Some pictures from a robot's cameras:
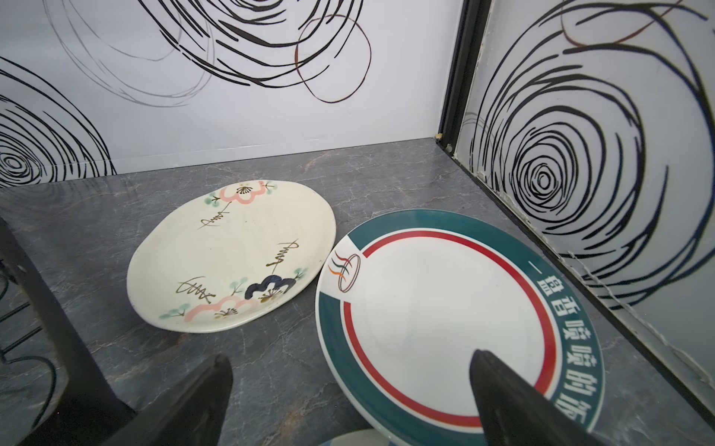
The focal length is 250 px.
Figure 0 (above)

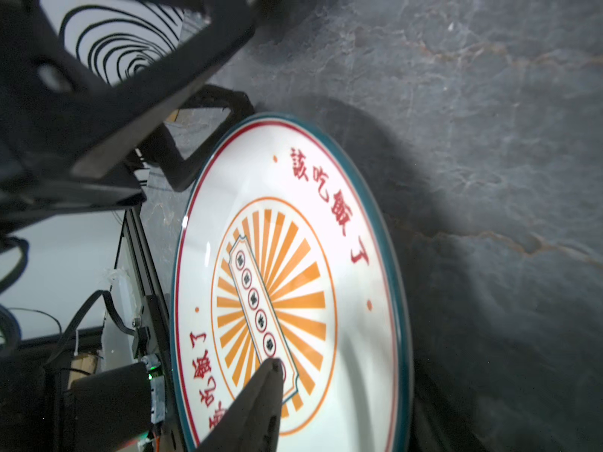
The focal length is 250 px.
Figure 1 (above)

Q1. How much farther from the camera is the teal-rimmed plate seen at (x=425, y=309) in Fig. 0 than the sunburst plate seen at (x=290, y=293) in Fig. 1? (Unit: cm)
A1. 7.7

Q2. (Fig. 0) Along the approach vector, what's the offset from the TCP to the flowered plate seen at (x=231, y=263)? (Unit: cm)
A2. 14.5

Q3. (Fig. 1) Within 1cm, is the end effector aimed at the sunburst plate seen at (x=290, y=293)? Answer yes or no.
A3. No.

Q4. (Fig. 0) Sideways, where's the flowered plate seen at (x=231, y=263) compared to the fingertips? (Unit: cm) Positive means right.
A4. -11.4

